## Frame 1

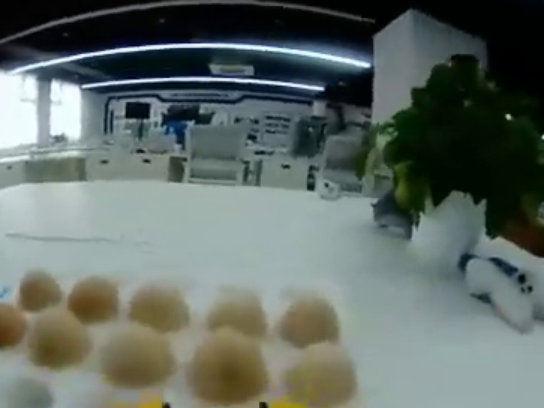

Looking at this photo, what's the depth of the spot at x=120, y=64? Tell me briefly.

It's roughly 5.36 m from the lens.

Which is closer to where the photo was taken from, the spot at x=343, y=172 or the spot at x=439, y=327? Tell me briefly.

It looks like the spot at x=439, y=327 is nearer.

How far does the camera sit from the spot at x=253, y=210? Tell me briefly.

That's 0.69 m.

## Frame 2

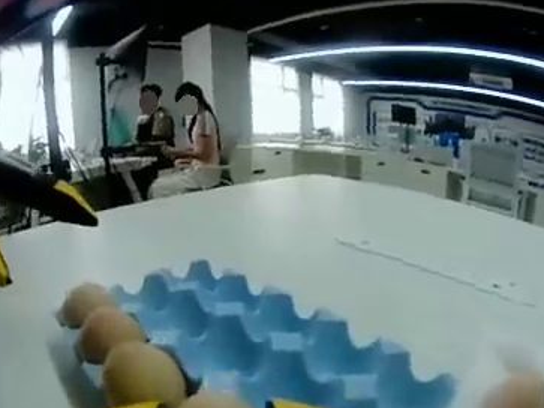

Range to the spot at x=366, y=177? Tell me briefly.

About 2.65 m.

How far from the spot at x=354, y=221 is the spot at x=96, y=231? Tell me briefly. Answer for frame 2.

~0.45 m

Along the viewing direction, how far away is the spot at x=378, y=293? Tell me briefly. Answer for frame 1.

Somewhere near 0.34 m.

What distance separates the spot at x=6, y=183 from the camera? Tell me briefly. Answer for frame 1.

I'd say 2.37 m.

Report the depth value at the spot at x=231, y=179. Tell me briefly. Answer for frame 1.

Depth: 2.58 m.

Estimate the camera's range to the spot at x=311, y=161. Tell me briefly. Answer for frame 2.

3.27 m.

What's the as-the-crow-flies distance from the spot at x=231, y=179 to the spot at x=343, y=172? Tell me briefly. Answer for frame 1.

Close to 0.96 m.

